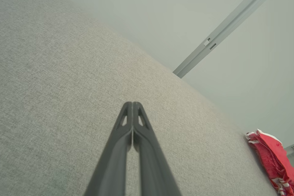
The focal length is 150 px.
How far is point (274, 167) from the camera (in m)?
0.36
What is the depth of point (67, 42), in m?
0.26
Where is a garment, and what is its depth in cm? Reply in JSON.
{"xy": [276, 165], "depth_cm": 35.9}
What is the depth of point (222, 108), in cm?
92.6
